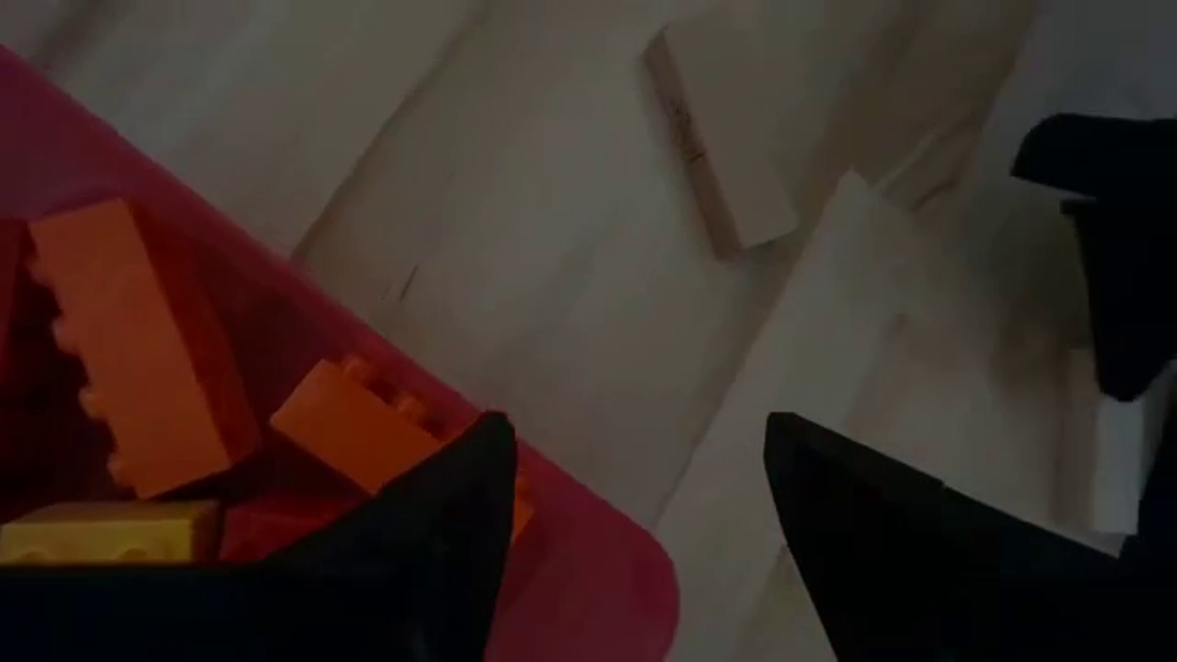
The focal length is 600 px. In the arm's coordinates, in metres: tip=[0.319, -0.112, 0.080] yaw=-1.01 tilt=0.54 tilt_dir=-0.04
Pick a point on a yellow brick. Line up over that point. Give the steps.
Yellow brick: at (102, 539)
Where the gripper would land: (542, 420)
Gap right in the image ~ -0.099 m
Gap up in the image ~ -0.020 m
Image right, in the arm's axes = (cos(yaw), sin(yaw)) = (cos(-1.01), sin(-1.01)) = (0.532, -0.847)
Image up, in the arm's axes = (-sin(yaw), cos(yaw)) = (0.847, 0.532)
Move = gap right * image right + gap up * image up = -0.099 * (0.532, -0.847) + (-0.020) * (0.847, 0.532) = (-0.070, 0.073) m
Goal = tip + move = (0.319, -0.112) + (-0.070, 0.073) = (0.249, -0.039) m
Length of the move = sqrt((-0.070)**2 + 0.073**2) = 0.101 m
Lined up to begin with (within 0.02 m)? 0.101 >= 0.02, so no
